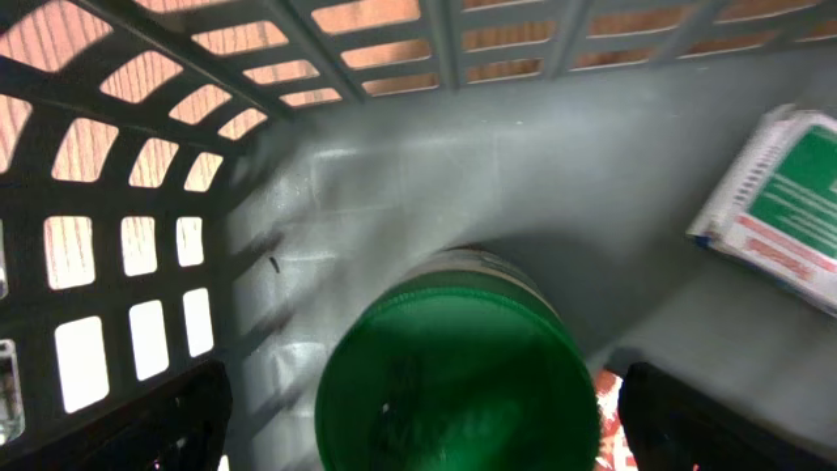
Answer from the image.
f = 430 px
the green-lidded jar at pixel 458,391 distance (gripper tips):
0.9cm.
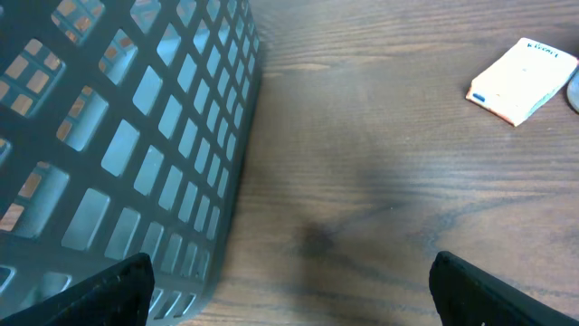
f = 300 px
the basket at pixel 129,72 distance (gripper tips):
11.3cm.
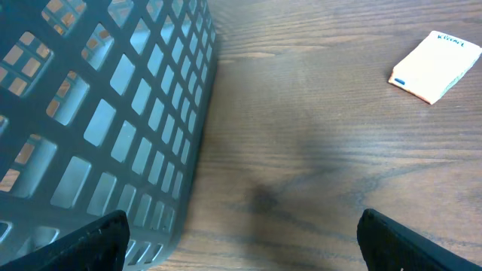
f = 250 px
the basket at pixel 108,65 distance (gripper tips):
11.3cm.
